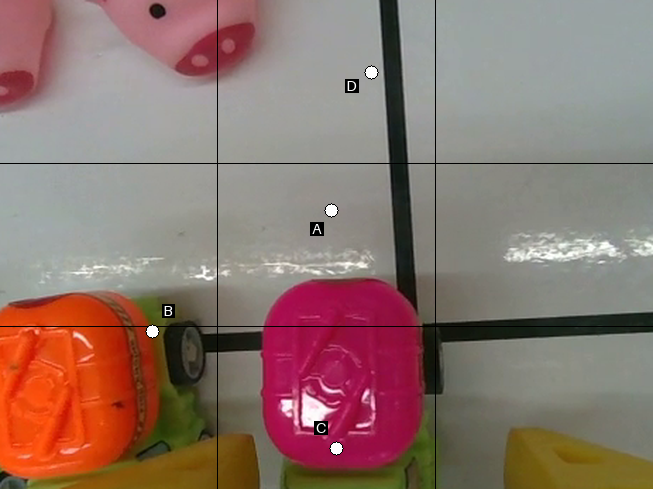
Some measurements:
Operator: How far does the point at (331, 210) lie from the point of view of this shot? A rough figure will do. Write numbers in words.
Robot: twelve centimetres
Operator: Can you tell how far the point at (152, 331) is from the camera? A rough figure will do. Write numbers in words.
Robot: eleven centimetres
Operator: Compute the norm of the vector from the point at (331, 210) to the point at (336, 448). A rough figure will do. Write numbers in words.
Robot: five centimetres
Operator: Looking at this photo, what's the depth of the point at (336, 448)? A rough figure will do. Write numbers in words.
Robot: nine centimetres
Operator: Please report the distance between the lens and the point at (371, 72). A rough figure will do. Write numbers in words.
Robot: twelve centimetres
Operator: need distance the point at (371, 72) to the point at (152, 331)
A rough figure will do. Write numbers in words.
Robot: seven centimetres
